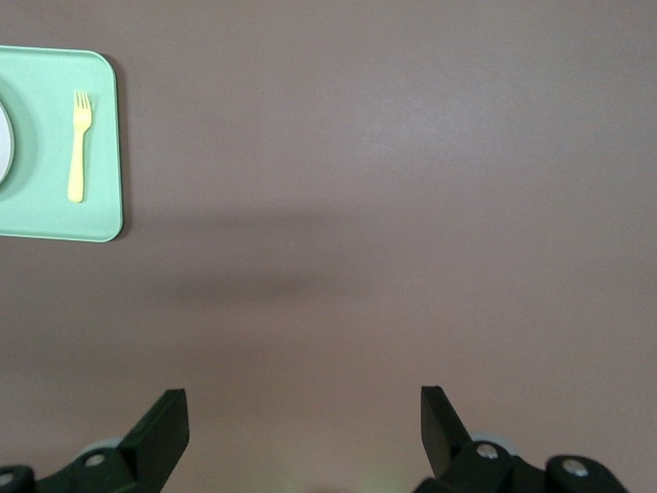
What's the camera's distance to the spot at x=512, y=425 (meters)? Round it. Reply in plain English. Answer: From the viewpoint of this photo, the spot at x=512, y=425 is 0.63 m away.
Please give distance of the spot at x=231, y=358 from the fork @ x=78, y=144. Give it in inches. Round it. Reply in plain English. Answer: The spot at x=231, y=358 and the fork @ x=78, y=144 are 15 in apart.
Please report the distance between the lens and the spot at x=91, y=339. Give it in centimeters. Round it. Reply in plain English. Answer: Looking through the camera, the spot at x=91, y=339 is about 64 cm away.
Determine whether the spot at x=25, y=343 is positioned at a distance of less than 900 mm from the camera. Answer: yes
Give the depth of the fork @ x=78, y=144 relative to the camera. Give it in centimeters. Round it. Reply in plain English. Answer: Measured from the camera, the fork @ x=78, y=144 is 57 cm away.
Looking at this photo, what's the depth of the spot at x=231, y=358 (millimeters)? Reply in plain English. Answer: The camera is separated from the spot at x=231, y=358 by 633 mm.
